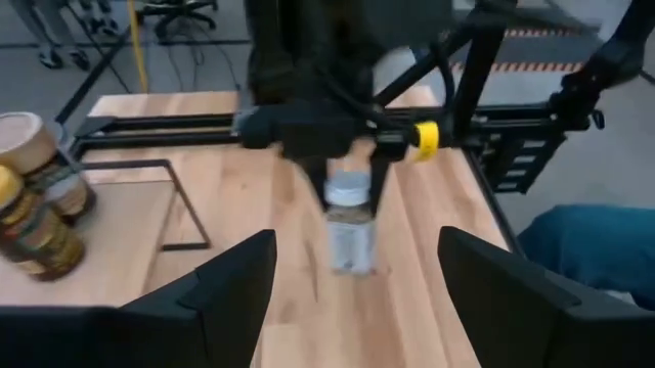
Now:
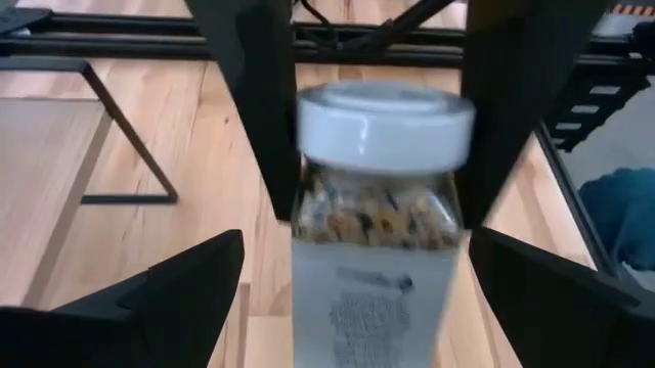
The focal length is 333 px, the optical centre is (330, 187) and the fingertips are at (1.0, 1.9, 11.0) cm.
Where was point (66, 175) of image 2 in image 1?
[154, 231]
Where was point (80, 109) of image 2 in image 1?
[161, 187]
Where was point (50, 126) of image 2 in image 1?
[142, 199]
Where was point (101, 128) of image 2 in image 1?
[172, 198]
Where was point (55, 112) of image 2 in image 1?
[145, 190]
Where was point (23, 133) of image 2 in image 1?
[128, 204]
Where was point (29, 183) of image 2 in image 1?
[134, 236]
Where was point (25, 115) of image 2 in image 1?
[127, 193]
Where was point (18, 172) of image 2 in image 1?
[128, 229]
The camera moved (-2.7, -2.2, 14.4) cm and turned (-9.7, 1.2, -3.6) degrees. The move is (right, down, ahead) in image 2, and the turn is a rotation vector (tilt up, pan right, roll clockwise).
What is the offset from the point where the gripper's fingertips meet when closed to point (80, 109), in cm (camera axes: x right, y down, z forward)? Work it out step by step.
Match in image 1: (161, 187)
Lens distortion: small
Without the rotation = (161, 187) rotated by (9.7, -1.2, 3.6) degrees = (151, 119)
Disparity in x = 151 - 80 = 71 px
Pixels from centre = 151 - 330 = -179 px
Depth = (focal length * move right - pixels from centre * move ahead) / disparity = (333 * (-2.7) - (-179) * 14.4) / 71 = (-899.1 - (-2577.6)) / 71 = 1678.5 / 71 = 23.6 cm
Right of the camera ≈ -18.0 cm
Down from the camera ≈ -5.6 cm
From the fingertips = (right, down, depth) - fingertips = (-18.0, -5.6, 23.6) - (1.0, 1.9, 11.0) = (-19.0, -7.5, 12.6) cm
Between the fingers? no
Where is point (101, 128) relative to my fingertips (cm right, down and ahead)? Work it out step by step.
Match in image 1: (172, 198)
Lens distortion: small
Without the rotation = (172, 198) rotated by (9.7, -1.2, 3.6) degrees = (163, 131)
Disparity in x = 163 - 101 = 62 px
Pixels from centre = 163 - 330 = -167 px
Depth = (focal length * move right - pixels from centre * move ahead) / disparity = (333 * (-2.7) - (-167) * 14.4) / 62 = (-899.1 - (-2404.8)) / 62 = 1505.7 / 62 = 24.3 cm
Right of the camera ≈ -16.9 cm
Down from the camera ≈ -4.4 cm
From the fingertips = (right, down, depth) - fingertips = (-16.9, -4.4, 24.3) - (1.0, 1.9, 11.0) = (-17.9, -6.3, 13.3) cm
Between the fingers? no
